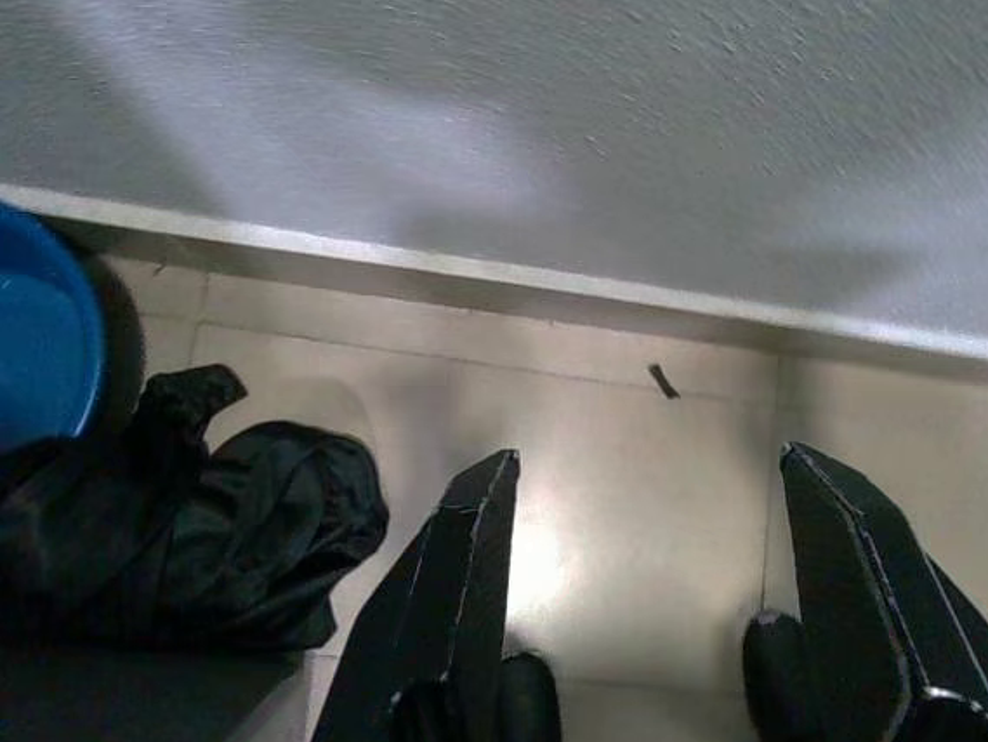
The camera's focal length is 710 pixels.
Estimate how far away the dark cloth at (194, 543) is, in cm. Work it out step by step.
Physical span ≈ 24.4 cm
Edges: (194, 367), (194, 649)
Span in the image = 649 − 367 = 282 px
Depth = focal length × physical span / span in the image = 710 × 24.4 / 282 = 61.4 cm
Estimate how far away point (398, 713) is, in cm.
6.8
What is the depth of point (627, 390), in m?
0.711
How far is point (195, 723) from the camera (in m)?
0.412
